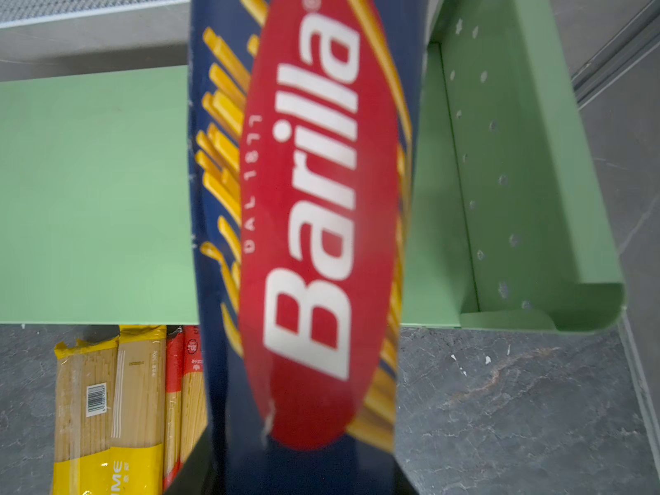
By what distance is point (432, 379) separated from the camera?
430mm

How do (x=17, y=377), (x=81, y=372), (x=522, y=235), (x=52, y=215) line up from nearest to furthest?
(x=522, y=235), (x=52, y=215), (x=81, y=372), (x=17, y=377)

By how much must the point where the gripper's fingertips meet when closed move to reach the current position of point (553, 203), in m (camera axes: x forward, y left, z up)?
(0.014, -0.089, 0.065)

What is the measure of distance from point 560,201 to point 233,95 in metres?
0.111

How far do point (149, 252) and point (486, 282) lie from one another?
21.3 cm

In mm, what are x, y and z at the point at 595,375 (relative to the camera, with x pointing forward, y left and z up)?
(443, -368, -167)

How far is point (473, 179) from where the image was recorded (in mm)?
178

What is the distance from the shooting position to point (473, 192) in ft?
0.585

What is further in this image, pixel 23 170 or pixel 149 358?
pixel 149 358

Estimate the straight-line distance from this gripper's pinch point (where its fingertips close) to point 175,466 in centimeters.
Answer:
40.5

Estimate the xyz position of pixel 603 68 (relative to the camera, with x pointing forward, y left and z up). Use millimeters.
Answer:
(482, -411, 255)

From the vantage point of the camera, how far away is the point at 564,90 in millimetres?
115

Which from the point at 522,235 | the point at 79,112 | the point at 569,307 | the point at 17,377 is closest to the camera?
the point at 569,307

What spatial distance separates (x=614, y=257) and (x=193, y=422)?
0.454m

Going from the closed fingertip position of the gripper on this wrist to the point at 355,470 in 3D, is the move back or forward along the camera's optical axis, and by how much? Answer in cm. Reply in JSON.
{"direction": "back", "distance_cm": 3.9}

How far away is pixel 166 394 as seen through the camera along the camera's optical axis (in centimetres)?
37.3

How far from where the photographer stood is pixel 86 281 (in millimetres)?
174

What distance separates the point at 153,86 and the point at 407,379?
454 millimetres

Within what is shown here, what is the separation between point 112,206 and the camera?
0.612 feet

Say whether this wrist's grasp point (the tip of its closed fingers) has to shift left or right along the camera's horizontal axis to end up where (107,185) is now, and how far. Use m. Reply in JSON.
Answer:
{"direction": "left", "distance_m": 0.157}

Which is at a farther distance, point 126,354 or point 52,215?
point 126,354

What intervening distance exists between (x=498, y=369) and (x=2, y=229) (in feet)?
1.903

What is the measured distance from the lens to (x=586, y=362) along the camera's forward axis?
446mm

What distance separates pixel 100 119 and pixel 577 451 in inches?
25.98

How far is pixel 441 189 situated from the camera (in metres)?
0.197

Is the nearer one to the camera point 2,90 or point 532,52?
point 532,52

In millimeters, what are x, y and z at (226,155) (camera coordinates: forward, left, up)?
(64, 25, 21)
